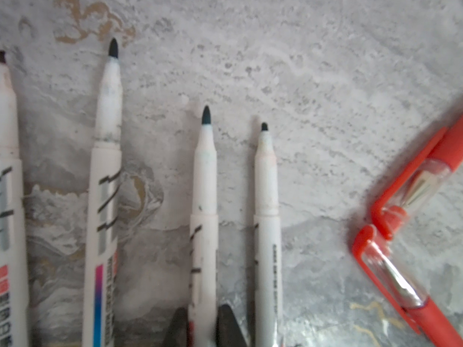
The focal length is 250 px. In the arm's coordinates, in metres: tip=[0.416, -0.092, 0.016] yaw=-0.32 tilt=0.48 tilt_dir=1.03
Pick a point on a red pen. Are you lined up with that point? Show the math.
Red pen: at (441, 157)
Going straight down, the gripper lands at: (200, 322)
Offset right in the picture ≈ 0.098 m
Offset up in the picture ≈ 0.059 m
Picture right, in the arm's axes = (cos(yaw), sin(yaw)) = (cos(-0.32), sin(-0.32)) = (0.949, -0.315)
Picture up, in the arm's axes = (-sin(yaw), cos(yaw)) = (0.315, 0.949)
Move = offset right × picture right + offset up × picture up = 0.098 × (0.949, -0.315) + 0.059 × (0.315, 0.949) = (0.112, 0.025) m
New position = tip + move = (0.416, -0.092) + (0.112, 0.025) = (0.528, -0.067) m
Length of the move = √(0.112² + 0.025²) = 0.115 m
Lined up (within 0.02 m)? 0.115 ≥ 0.02, so no
